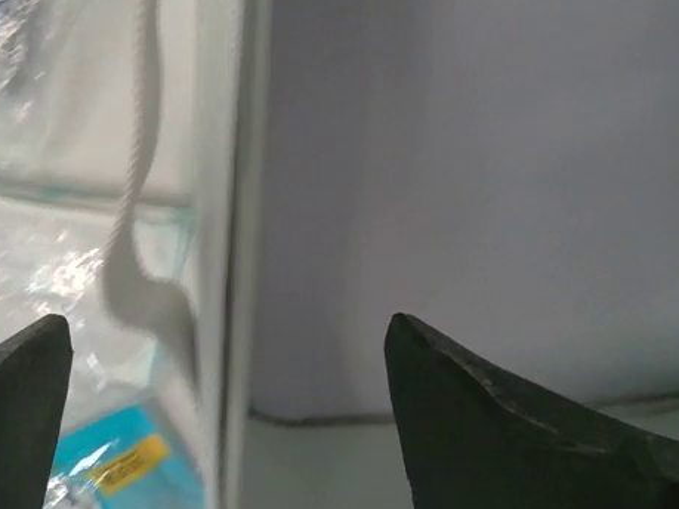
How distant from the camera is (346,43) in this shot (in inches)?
7.66

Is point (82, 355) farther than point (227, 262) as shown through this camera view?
Yes

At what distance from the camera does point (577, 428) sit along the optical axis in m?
0.088

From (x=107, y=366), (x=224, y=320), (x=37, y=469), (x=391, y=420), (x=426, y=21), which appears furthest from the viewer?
(x=391, y=420)

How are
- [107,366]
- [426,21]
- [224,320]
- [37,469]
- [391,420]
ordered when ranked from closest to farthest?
[37,469] → [224,320] → [426,21] → [107,366] → [391,420]

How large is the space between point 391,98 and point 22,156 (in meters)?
0.117

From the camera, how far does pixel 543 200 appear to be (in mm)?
232

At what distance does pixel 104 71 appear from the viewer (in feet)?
0.596

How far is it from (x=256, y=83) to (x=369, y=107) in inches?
3.54

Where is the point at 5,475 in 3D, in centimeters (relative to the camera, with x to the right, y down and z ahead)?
(-5.6, 3.7, 9.8)

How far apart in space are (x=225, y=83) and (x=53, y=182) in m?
0.102

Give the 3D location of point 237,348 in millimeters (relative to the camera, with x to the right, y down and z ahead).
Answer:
(-23, 21, 141)

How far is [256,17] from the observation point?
0.112 meters

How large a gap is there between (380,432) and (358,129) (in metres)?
0.114

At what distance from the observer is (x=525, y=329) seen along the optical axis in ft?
0.835

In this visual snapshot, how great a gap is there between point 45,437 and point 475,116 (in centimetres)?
16.0

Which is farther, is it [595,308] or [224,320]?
[595,308]

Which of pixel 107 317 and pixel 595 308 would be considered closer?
pixel 107 317

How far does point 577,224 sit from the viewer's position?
0.785 feet

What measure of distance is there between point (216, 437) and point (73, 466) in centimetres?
11.7

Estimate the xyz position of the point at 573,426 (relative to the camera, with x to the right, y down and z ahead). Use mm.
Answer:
(30, 23, 89)

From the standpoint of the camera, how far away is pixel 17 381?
0.105 m

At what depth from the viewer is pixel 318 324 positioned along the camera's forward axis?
0.233m
